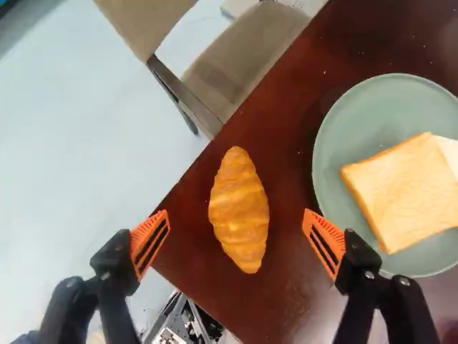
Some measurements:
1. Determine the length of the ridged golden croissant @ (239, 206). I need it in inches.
About 5.0in.
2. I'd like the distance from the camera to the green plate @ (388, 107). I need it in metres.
I'd say 0.226m.
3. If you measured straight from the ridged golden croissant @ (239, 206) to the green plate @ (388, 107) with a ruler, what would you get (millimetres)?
The distance is about 244mm.
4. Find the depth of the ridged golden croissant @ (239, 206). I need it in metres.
Around 0.176m.
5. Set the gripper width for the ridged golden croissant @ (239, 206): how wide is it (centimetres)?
My estimate is 6.5cm.
